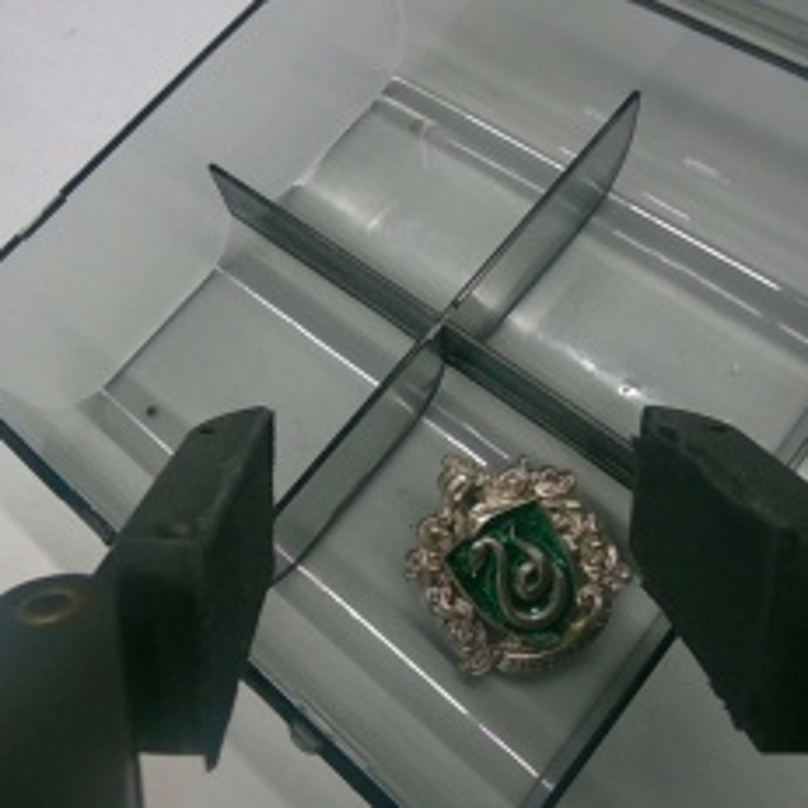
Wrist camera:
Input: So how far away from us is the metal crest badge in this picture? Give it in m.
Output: approx. 0.127 m
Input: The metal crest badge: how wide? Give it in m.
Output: approx. 0.032 m
